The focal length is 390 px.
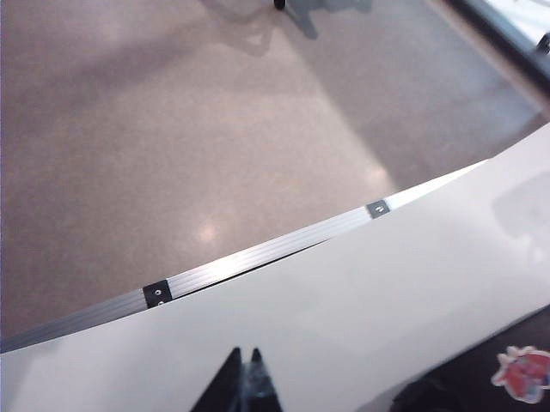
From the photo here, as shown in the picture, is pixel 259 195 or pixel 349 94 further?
pixel 349 94

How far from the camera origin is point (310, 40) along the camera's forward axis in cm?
147.7

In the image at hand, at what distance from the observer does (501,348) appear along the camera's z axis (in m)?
0.27

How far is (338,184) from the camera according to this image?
1172 mm

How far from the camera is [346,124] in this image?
1.29 meters

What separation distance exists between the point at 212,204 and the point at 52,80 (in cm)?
74.2

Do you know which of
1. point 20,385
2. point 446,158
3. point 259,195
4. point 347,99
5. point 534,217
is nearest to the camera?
point 20,385

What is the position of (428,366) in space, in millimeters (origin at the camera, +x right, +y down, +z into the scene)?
(107, 116, 286)

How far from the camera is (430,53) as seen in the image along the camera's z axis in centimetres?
147.4

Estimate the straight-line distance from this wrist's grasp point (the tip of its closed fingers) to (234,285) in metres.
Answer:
0.22

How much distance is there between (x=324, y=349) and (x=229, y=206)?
0.86 meters

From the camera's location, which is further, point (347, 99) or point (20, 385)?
point (347, 99)

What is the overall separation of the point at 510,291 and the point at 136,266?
912 millimetres

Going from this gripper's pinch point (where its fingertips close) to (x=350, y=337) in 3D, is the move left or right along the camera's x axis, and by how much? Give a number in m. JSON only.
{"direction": "right", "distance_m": 0.060}

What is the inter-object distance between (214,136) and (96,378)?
3.377 feet

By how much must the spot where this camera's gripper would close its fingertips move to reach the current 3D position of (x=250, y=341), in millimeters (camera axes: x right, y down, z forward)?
(-14, 61, 194)

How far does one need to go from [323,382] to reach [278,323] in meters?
0.05

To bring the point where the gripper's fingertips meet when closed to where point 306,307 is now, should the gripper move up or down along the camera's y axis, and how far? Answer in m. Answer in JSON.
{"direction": "down", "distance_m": 0.040}

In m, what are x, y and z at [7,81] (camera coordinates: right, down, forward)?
(-0.928, -0.426, 1.316)

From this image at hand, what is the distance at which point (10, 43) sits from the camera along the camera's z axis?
1.41 m

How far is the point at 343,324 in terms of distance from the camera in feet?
0.97

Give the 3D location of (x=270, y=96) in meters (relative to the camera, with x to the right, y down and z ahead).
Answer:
(-0.041, -0.377, 1.331)

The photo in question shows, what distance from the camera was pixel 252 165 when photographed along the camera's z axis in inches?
46.87

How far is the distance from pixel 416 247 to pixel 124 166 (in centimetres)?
103.7

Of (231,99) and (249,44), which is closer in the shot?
(231,99)

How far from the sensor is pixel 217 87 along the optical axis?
1337mm

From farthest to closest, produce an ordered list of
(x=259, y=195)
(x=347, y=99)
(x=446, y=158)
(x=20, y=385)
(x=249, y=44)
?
(x=249, y=44), (x=347, y=99), (x=446, y=158), (x=259, y=195), (x=20, y=385)
